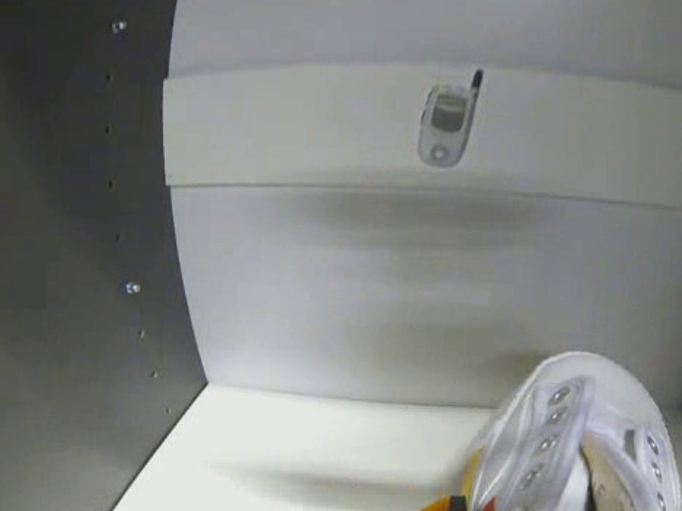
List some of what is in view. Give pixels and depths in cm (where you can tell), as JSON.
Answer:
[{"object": "white shoe", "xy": [571, 479]}, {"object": "back panel", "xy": [467, 303], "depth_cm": 25.6}, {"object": "flip phone", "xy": [446, 124], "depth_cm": 22.5}, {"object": "pale cabinet floor", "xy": [261, 508], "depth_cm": 20.1}]

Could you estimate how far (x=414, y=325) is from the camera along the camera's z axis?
0.885 ft

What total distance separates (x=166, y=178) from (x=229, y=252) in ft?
0.219

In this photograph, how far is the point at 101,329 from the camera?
0.739ft

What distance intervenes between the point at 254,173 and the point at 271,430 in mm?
168

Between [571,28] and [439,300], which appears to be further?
[439,300]

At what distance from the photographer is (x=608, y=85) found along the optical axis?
0.636 feet

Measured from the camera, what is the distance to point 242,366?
0.318 metres

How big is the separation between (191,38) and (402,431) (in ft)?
0.950

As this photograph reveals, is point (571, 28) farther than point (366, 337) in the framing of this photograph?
No

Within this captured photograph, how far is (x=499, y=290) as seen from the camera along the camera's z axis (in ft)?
0.814

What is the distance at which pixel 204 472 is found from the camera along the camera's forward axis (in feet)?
0.752

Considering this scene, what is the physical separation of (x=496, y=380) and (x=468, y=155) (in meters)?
0.155

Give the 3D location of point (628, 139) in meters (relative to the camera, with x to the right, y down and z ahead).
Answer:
(0.138, -0.071, 0.200)

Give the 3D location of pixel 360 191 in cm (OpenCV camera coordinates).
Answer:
(0.9, -3.8, 25.0)

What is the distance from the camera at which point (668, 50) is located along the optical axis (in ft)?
0.586

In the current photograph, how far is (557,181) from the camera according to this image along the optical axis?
0.717ft
